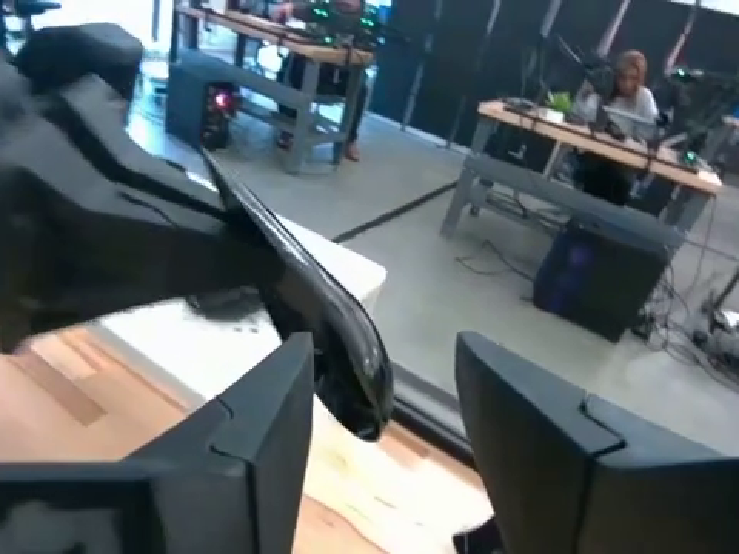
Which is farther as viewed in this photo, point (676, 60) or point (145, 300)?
point (676, 60)

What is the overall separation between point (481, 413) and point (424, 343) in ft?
6.906

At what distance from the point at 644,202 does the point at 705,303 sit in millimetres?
758

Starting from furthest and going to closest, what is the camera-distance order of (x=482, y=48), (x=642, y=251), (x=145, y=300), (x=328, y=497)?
(x=482, y=48)
(x=642, y=251)
(x=328, y=497)
(x=145, y=300)

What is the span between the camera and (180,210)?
5.60 inches

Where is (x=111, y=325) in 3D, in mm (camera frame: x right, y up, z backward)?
(-163, -31, -309)

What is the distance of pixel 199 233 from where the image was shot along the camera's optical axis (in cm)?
13.8

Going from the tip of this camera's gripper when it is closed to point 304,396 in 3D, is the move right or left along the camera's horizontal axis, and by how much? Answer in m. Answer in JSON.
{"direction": "left", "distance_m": 0.017}

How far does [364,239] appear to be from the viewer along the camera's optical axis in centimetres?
288.0

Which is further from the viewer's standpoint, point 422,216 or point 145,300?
point 422,216

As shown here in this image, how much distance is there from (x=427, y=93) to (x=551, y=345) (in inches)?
123.21

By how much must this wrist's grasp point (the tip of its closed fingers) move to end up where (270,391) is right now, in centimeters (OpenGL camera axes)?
(-2.1, 0.0, 3.4)

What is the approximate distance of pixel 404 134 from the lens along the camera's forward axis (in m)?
5.210

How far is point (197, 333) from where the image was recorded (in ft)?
1.066

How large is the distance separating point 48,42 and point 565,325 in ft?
8.986

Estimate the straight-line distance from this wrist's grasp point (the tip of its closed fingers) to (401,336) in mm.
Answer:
2076

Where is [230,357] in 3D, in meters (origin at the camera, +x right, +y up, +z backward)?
(-0.088, -0.051, -0.313)

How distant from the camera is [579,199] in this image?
9.111ft

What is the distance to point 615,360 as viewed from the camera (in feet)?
8.106

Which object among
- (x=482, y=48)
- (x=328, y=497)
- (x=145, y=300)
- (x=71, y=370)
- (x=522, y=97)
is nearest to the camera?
(x=145, y=300)

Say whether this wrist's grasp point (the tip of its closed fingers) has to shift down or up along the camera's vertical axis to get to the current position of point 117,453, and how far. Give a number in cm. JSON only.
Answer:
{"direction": "down", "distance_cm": 12.8}

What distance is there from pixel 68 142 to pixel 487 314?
97.97 inches

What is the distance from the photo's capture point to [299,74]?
3.501 m

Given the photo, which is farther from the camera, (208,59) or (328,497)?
(208,59)

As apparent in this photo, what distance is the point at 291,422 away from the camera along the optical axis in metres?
0.078

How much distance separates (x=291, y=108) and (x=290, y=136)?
0.638ft

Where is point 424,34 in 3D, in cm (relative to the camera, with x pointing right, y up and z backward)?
(49.6, 221.6, -456.4)
